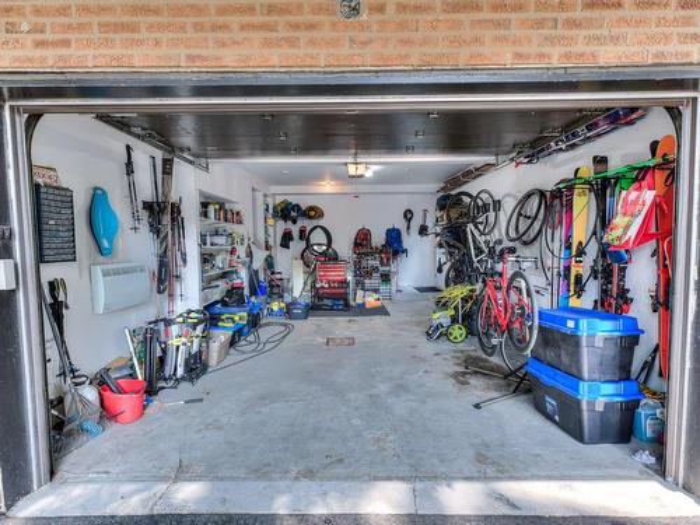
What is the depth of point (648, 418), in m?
2.215
